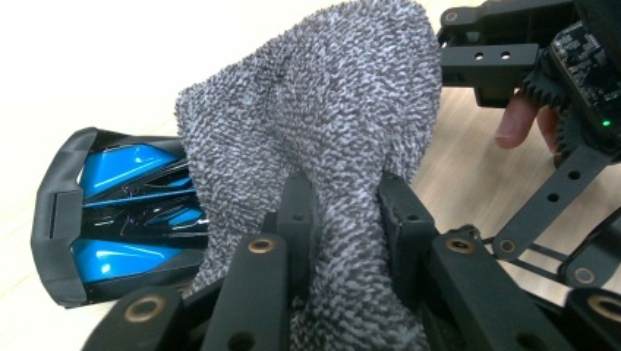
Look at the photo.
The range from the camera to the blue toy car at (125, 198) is 11.9 centimeters.
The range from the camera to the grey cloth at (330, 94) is 8.2 centimeters.
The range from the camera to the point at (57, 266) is 10.8 centimeters.
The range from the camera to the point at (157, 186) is 12.4 centimeters.
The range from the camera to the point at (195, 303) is 6.2 centimeters.
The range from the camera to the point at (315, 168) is 8.0 centimeters.
